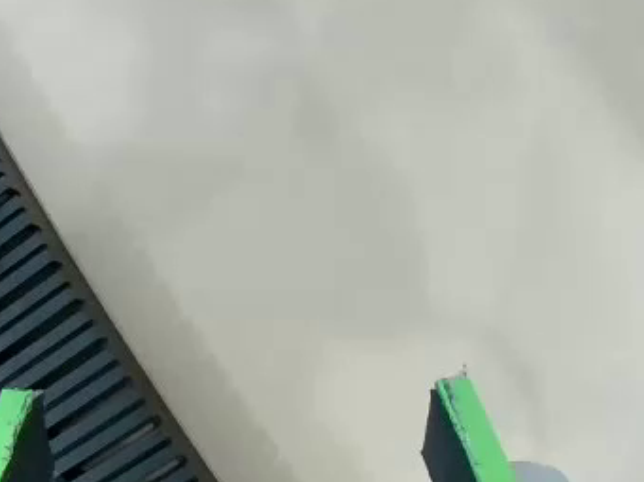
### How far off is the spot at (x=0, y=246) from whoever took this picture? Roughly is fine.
approximately 22 cm

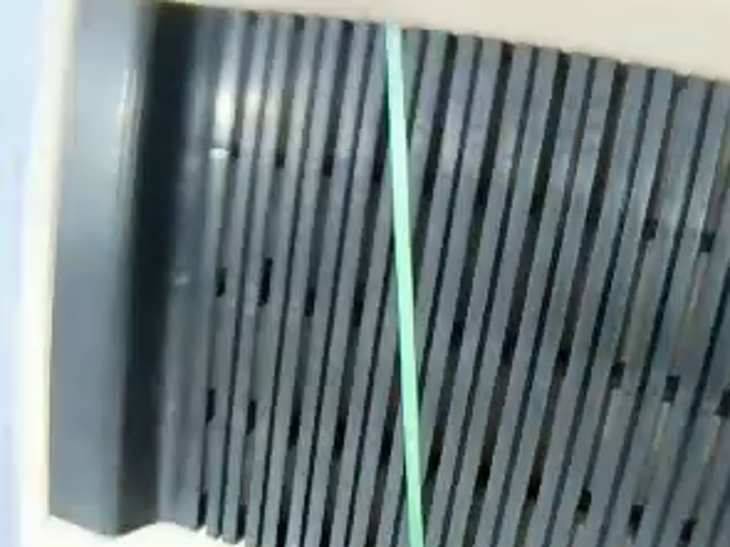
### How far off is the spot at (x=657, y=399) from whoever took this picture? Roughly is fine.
approximately 24 cm

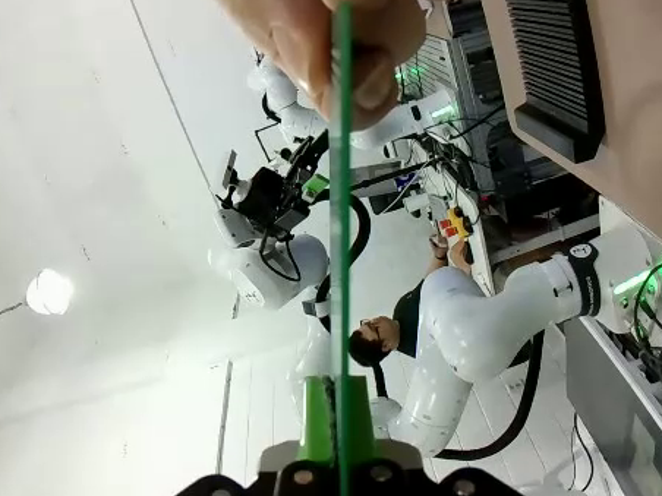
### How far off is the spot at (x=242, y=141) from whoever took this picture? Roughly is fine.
approximately 495 cm

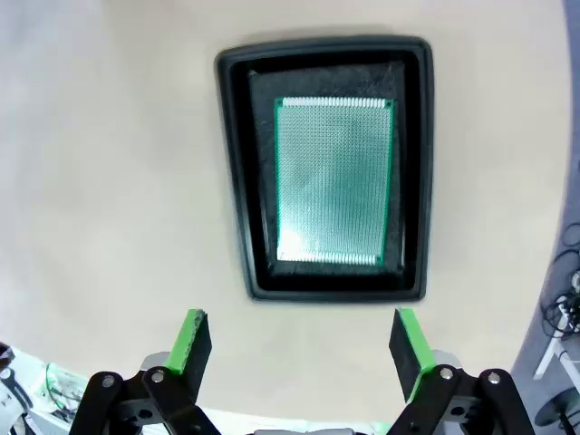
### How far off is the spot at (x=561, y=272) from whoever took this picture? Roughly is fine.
approximately 112 cm

